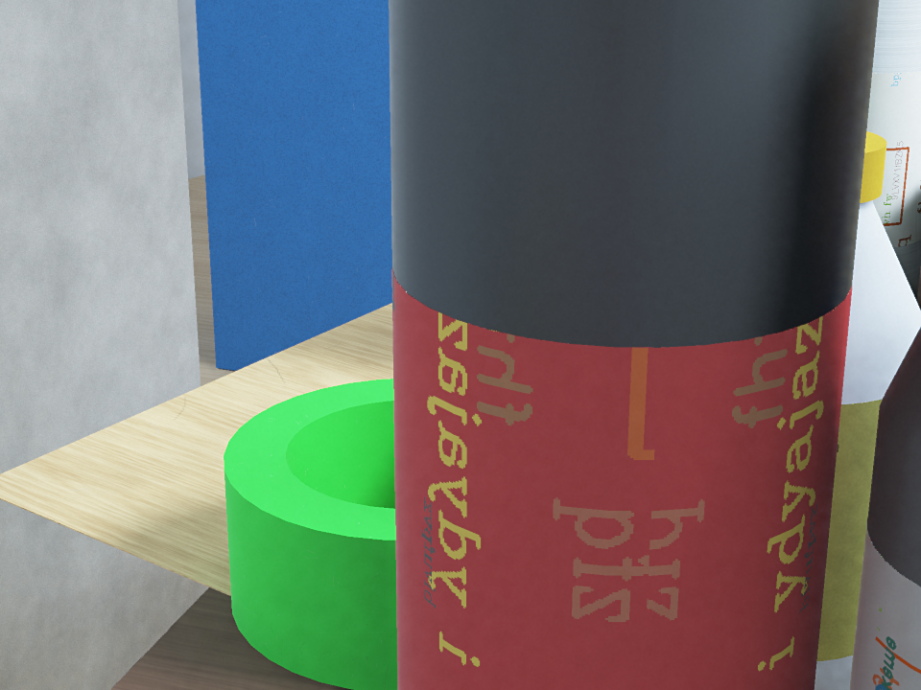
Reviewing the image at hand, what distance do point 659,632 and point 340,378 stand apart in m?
0.379

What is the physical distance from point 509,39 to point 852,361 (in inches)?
7.08

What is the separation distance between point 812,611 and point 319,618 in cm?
17.1

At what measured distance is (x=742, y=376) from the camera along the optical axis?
283mm

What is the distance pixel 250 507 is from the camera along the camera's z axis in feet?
1.501

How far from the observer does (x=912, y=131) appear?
679 millimetres

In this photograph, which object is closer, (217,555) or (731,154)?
(731,154)

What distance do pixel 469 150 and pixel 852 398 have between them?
17.5 cm

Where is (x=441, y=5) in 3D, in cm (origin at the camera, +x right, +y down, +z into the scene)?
(-0.3, -5.6, 27.2)

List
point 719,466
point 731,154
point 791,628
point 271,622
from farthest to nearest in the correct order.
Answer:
point 271,622
point 791,628
point 719,466
point 731,154

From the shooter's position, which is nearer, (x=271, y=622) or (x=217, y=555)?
(x=271, y=622)

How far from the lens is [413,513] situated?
1.039ft

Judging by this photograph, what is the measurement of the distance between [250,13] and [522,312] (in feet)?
7.570

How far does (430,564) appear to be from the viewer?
12.37 inches

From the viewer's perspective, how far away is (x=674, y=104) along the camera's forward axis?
10.31 inches

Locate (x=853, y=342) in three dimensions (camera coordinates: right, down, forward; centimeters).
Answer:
(9.8, -0.1, 41.0)

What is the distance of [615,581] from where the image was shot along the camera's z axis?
294mm

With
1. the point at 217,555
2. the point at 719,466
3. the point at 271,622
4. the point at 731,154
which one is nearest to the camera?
the point at 731,154

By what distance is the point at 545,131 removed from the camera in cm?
26.7

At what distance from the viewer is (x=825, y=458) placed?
0.308m

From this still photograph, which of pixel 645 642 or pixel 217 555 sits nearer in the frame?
pixel 645 642

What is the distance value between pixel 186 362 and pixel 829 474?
860mm

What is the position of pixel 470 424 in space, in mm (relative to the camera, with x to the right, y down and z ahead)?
(2, 14, 294)
